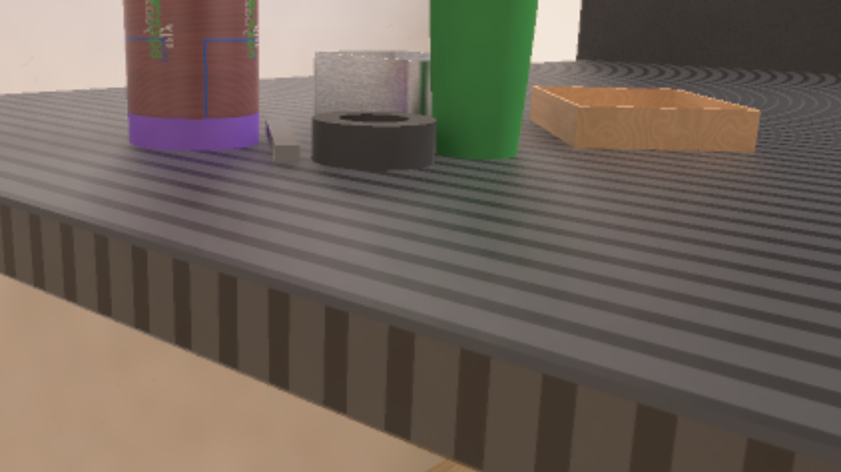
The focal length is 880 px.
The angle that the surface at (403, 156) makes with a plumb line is 0 degrees.
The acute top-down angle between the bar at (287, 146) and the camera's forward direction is 13 degrees.
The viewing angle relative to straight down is 76 degrees.
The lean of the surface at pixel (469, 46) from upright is 4 degrees.
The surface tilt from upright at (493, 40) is 3 degrees.
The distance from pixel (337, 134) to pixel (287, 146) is 0.026 meters.
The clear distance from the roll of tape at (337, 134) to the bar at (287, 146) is 0.006 meters.
